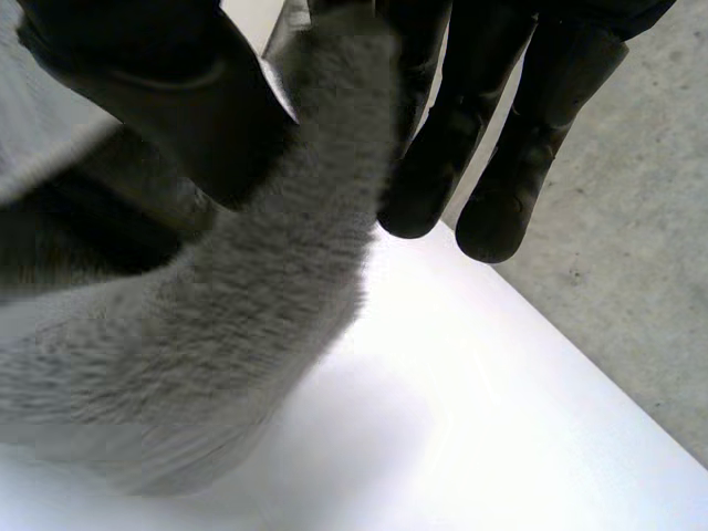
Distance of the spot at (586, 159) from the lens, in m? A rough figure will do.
0.60 metres

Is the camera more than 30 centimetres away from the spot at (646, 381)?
yes

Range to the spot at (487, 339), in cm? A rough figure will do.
52 centimetres

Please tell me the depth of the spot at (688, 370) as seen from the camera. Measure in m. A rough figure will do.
0.55 metres

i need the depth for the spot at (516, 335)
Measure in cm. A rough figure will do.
56 centimetres

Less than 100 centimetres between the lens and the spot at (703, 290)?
yes

